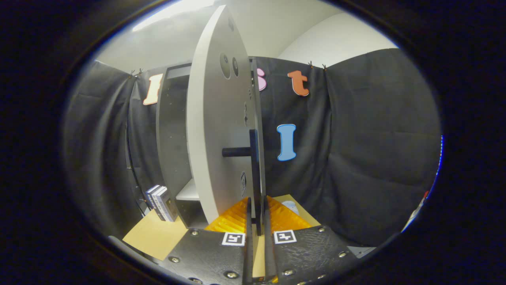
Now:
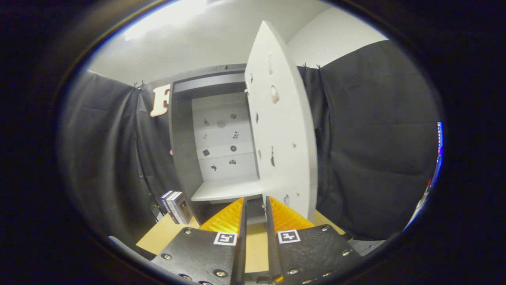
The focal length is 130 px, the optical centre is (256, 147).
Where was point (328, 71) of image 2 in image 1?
[334, 71]
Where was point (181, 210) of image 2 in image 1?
[167, 207]
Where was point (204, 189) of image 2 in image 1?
[191, 187]
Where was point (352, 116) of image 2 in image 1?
[354, 120]
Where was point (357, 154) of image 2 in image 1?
[356, 159]
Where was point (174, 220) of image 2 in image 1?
[160, 216]
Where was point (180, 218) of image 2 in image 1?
[166, 215]
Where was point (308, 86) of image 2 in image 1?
[312, 84]
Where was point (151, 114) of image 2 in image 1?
[145, 102]
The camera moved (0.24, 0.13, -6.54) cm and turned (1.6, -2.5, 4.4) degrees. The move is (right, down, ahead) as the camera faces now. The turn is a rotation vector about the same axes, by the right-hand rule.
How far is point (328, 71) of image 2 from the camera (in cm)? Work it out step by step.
Match in image 1: (334, 71)
Lens distortion: too large to triangulate
Depth ≈ 86.3 cm
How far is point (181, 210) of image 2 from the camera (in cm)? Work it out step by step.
Match in image 1: (167, 207)
Lens distortion: too large to triangulate
Depth ≈ 63.7 cm
